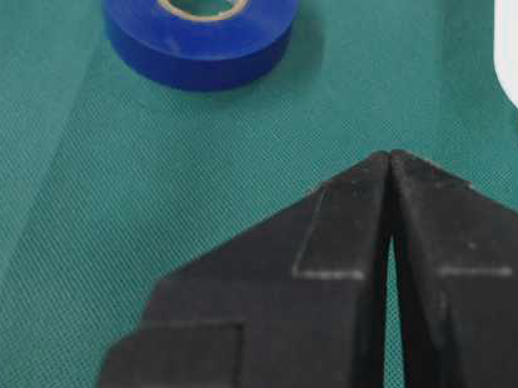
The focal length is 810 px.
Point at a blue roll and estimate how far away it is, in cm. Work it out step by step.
Position in the image: (219, 51)
Endpoints: (104, 6), (297, 6)
Size in the image = 297 - 104 = 193 px
Physical size ≈ 7.0 cm
Distance = focal length · physical size / size in the image = 810 · 7.0 / 193 = 29.4 cm
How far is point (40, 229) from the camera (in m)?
0.257
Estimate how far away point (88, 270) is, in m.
0.251
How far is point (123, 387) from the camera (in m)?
0.071
